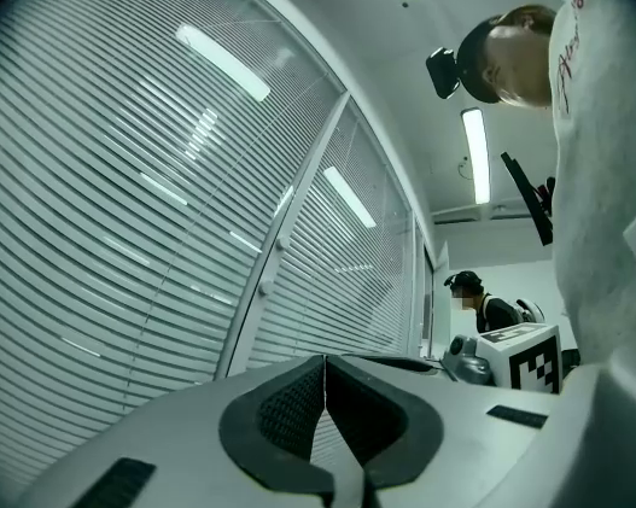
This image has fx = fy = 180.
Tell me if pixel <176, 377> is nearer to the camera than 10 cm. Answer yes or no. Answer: No.
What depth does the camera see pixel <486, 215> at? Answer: 221.1 cm.
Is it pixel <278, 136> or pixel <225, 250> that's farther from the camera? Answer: Pixel <278, 136>.
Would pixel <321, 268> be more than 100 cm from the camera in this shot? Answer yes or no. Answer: No.
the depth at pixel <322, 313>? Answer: 51.1 cm.
